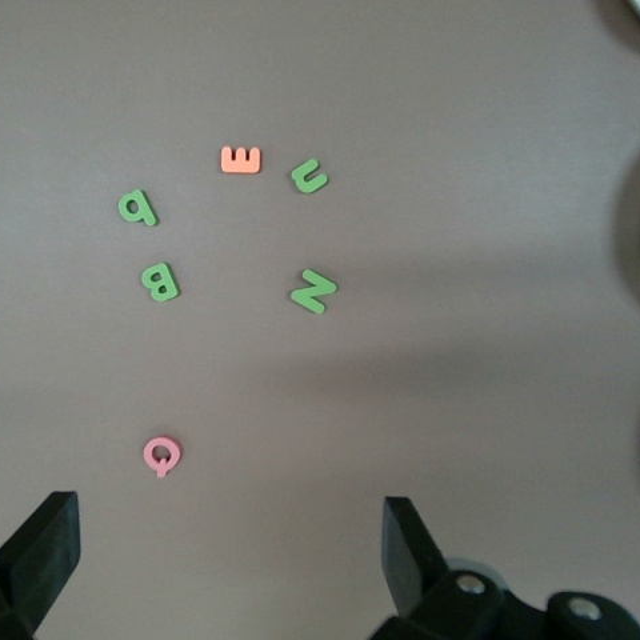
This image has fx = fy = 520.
Ignoring sideways offset, the small green foam letter near <158, 279> is ahead of the fingertips along the tool axis by 30 centimetres.
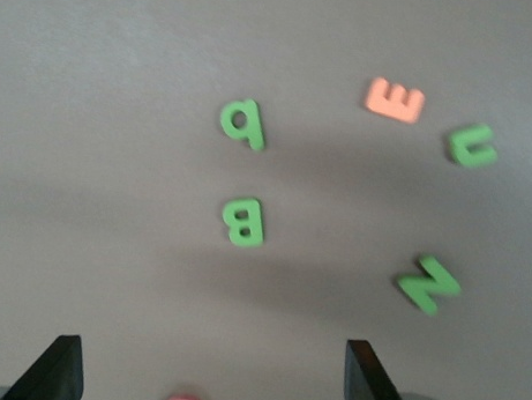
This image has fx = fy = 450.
Ignoring sideways offset, the small green foam letter near <242, 214> is ahead of the fingertips along the tool axis by 14 centimetres.
